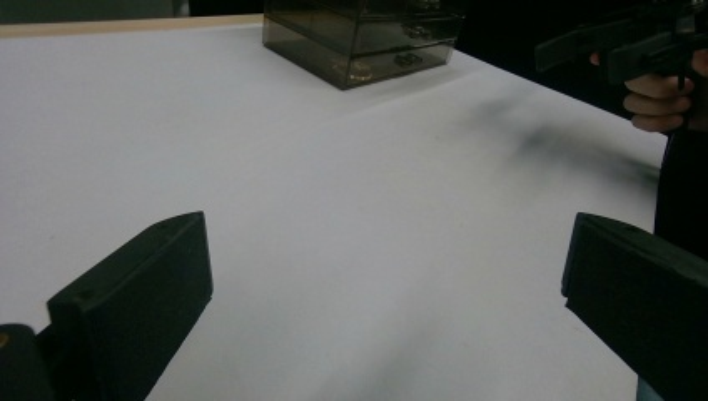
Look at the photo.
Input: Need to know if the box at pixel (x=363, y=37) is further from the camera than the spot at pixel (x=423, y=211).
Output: yes
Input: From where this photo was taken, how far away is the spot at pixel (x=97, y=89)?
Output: about 280 mm
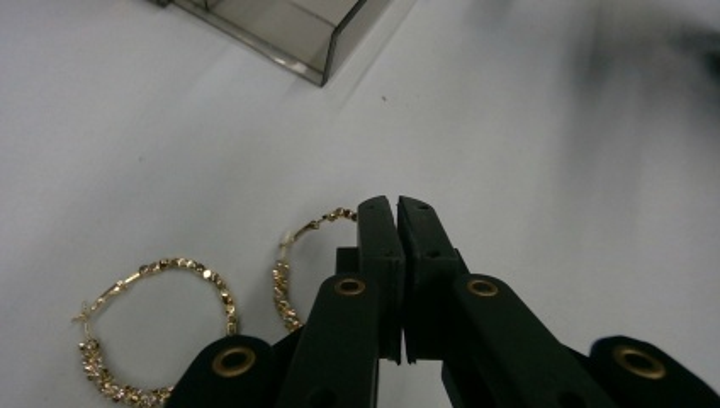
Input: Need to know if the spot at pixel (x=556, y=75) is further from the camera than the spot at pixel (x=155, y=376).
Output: yes
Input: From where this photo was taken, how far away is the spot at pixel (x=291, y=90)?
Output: about 164 mm
